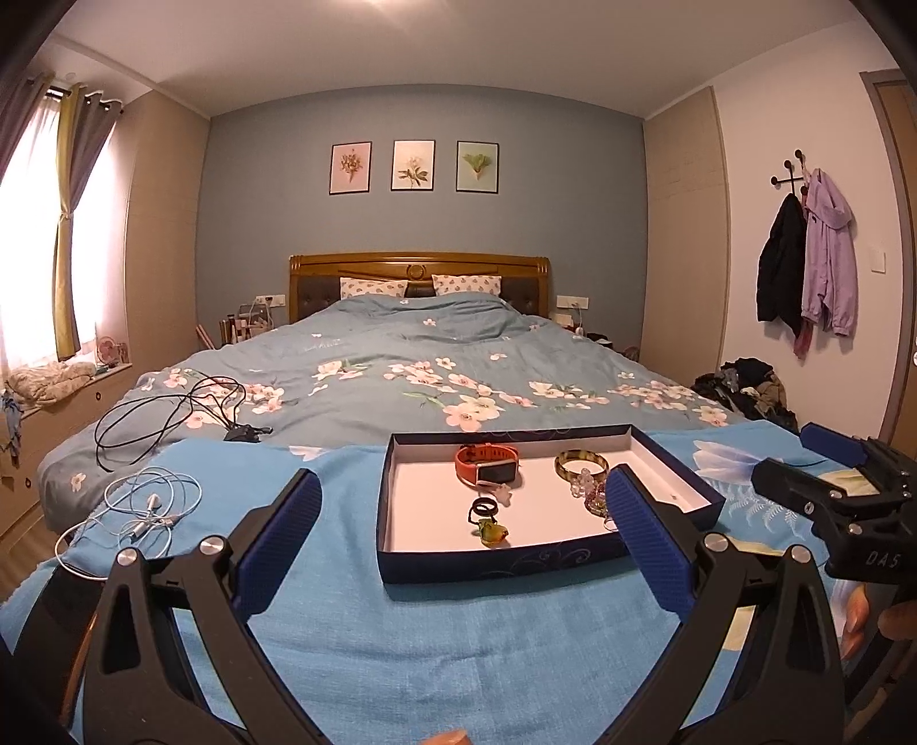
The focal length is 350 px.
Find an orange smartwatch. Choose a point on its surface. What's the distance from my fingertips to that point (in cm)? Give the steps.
Where the fingertips would meet: pixel (461, 461), depth ≈ 13.1 cm
Orange smartwatch: pixel (492, 466), depth ≈ 33.0 cm
Forward = object depth - fingertip depth = 33.0 - 13.1 = 19.9 cm
Right of the fingertips ≈ 2.8 cm
Down from the fingertips ≈ 5.8 cm
Straight-line distance = √(forward² + right² + down²) = √(19.9² + 2.8² + 5.8²) = 20.9 cm
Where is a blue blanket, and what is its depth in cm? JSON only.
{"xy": [543, 658], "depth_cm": 15.0}
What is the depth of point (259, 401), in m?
0.79
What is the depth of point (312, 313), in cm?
223.2
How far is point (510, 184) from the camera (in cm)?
223.6
